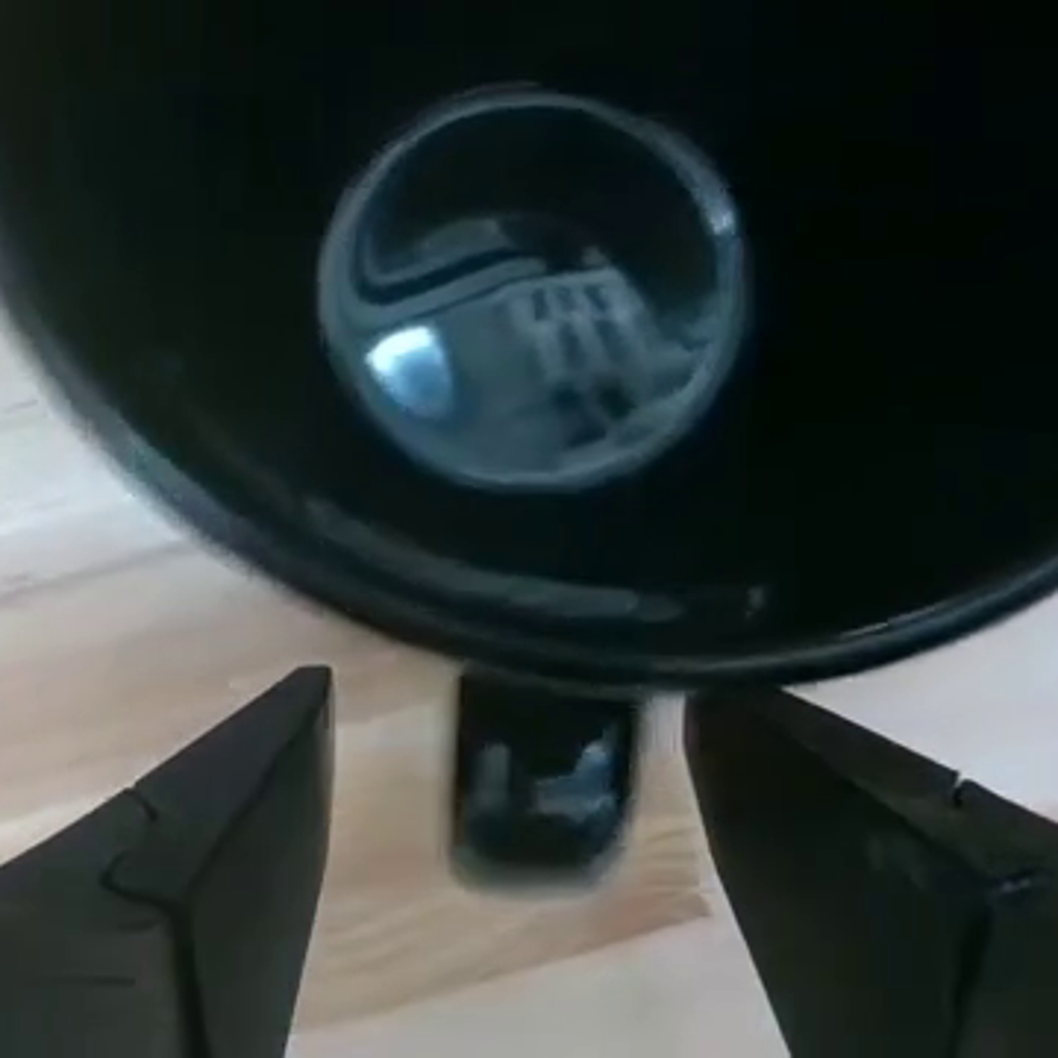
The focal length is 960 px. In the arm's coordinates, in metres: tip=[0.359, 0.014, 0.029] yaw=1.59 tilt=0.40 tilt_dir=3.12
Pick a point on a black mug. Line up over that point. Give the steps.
Black mug: pixel (977, 216)
Going straight down, the gripper lands at: (482, 661)
Offset right in the picture ≈ 0.051 m
Offset up in the picture ≈ 0.053 m
Picture right, in the arm's axes = (cos(yaw), sin(yaw)) = (cos(1.59), sin(1.59)) = (-0.019, 1.000)
Picture up, in the arm's axes = (-sin(yaw), cos(yaw)) = (-1.000, -0.019)
Move = offset right × picture right + offset up × picture up = 0.051 × (-0.019, 1.000) + 0.053 × (-1.000, -0.019) = (-0.054, 0.050) m
Goal = tip + move = (0.359, 0.014) + (-0.054, 0.050) = (0.305, 0.064) m
Distance to move = √((-0.054)² + 0.050²) = 0.074 m
Lined up to begin with (within 0.02 m)? 0.074 ≥ 0.02, so no
